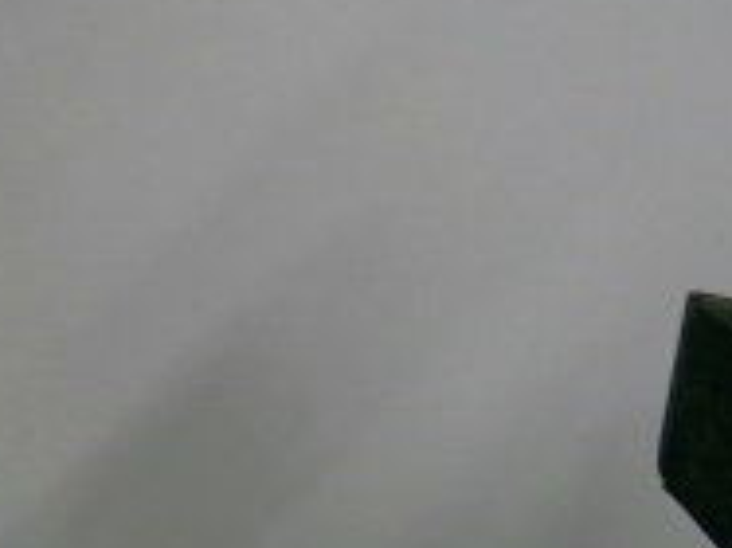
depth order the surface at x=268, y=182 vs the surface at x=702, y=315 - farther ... surface at x=268, y=182
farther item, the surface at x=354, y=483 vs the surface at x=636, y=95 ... surface at x=636, y=95
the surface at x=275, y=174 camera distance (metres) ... 0.164
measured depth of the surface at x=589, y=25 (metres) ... 0.179
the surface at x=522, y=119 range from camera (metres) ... 0.172
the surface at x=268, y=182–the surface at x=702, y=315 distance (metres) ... 0.088
